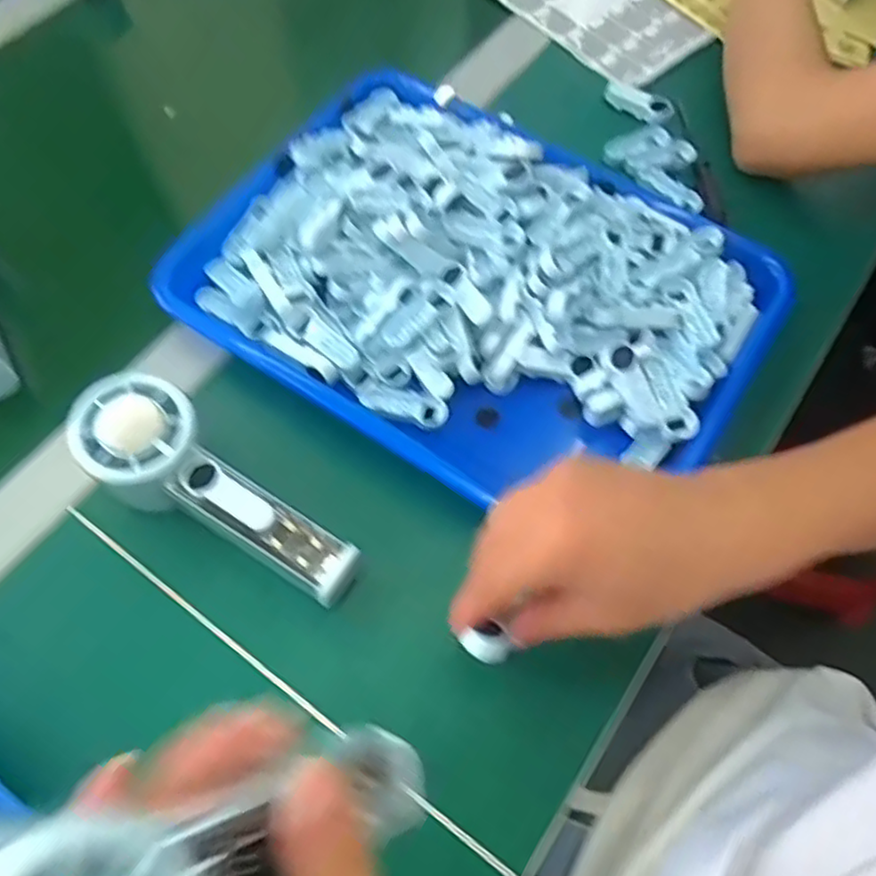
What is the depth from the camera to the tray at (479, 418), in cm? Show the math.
Edge pixels: (213, 205), (713, 455)
Actual span across the view ≈ 34.8 cm
Span in the image = √((713 − 213)² + (455 − 205)²) = 559 px
Focal length ≈ 690 px
Distance = focal length × actual span / span in the image = 690 × 34.8 / 559 = 43.0 cm
